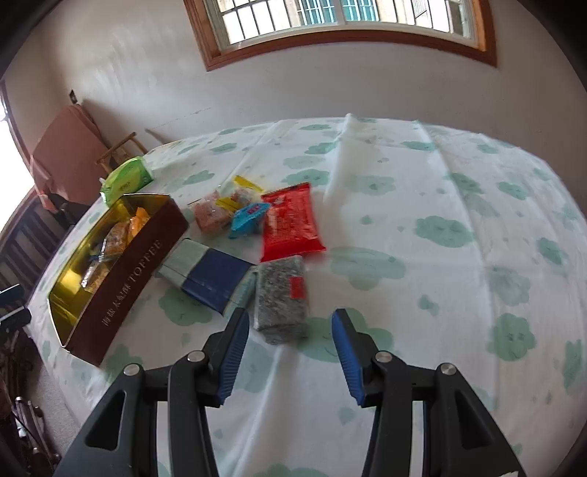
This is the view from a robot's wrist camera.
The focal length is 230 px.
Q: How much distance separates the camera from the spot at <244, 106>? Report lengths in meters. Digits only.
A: 1.075
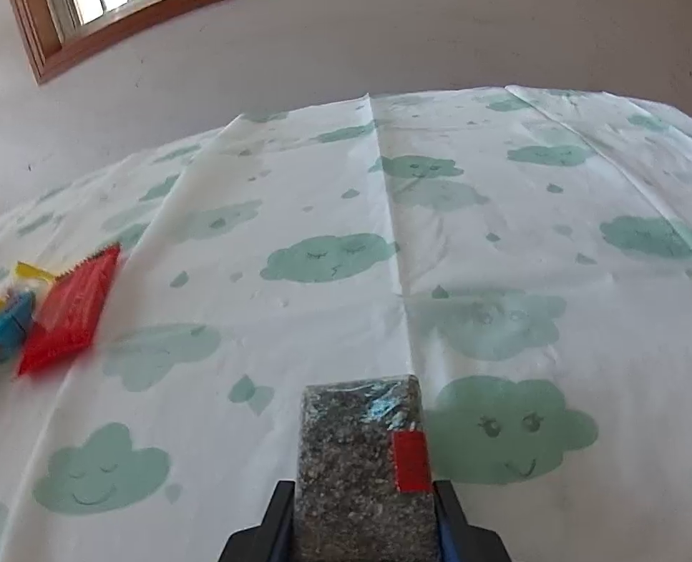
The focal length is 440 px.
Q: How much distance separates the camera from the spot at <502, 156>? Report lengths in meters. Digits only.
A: 0.310
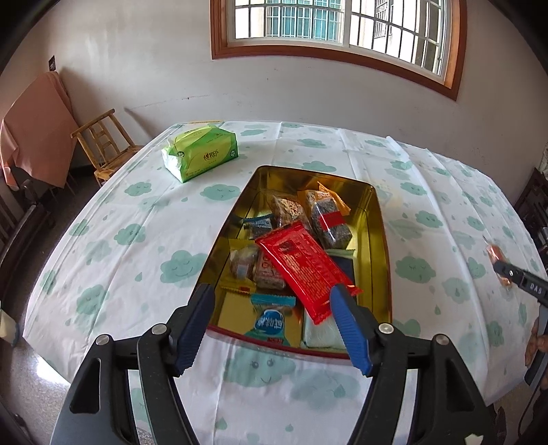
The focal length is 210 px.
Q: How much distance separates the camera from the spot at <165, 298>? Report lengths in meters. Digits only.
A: 0.212
